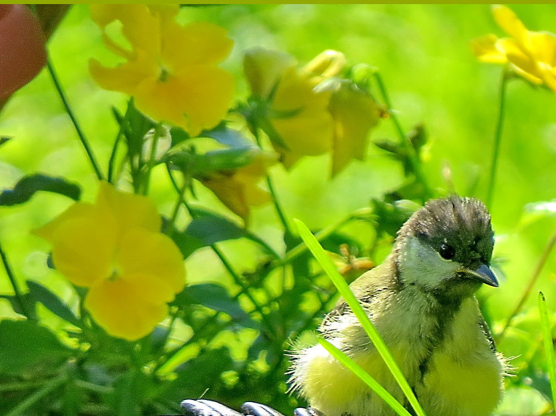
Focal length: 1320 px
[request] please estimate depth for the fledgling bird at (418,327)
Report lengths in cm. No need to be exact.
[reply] 50 cm
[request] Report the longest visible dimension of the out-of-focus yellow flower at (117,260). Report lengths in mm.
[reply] 51 mm
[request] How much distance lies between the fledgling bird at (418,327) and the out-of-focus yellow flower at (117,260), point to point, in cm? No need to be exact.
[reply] 11 cm
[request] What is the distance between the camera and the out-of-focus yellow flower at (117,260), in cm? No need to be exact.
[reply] 48 cm
